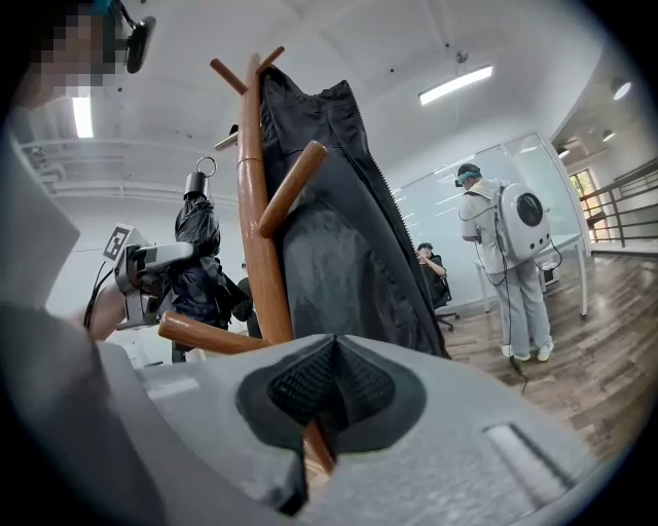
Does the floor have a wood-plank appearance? Yes, it does.
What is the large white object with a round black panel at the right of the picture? It is a backpack-like unit worn on a person's back.
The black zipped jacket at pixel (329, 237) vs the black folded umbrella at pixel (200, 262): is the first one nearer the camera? Yes.
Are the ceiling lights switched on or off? Switched on.
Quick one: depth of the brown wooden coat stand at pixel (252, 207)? 0.146 m.
